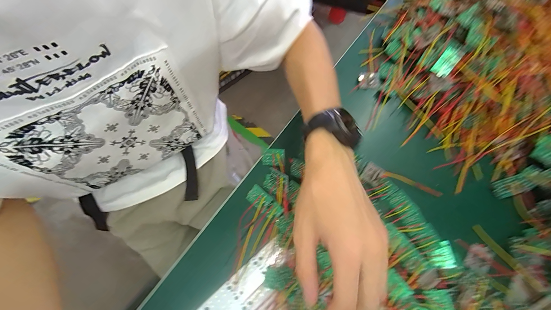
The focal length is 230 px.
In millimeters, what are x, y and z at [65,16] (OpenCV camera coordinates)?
(-164, -108, 183)

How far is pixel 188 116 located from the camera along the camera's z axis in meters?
0.370

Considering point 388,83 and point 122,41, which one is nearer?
point 122,41

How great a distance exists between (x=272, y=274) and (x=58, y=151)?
12.02 inches

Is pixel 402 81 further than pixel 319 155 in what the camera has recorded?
Yes

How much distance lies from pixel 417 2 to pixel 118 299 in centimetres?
137.6

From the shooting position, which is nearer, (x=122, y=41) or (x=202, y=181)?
(x=122, y=41)

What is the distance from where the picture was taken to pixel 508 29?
0.345m

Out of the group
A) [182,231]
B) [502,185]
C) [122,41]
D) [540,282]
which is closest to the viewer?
[122,41]

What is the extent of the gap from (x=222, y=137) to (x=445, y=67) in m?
0.400

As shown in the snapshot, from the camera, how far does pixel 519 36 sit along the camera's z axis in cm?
33.8

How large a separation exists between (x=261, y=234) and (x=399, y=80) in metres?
0.342

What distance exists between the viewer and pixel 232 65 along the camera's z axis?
342 millimetres

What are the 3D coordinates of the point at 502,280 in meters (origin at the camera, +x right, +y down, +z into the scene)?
(0.318, 0.176, 0.328)

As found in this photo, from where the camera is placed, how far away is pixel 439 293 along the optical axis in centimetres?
31.1

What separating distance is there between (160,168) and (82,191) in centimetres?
12.0

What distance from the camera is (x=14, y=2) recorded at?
15.9 centimetres

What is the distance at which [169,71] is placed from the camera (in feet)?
0.971

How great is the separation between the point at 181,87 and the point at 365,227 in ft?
0.946

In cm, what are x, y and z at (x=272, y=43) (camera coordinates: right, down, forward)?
(-0.5, -14.9, 31.4)

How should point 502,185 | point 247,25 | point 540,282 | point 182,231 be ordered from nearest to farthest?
point 247,25
point 540,282
point 502,185
point 182,231

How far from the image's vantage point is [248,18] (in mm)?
277

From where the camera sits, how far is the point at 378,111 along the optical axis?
0.403m
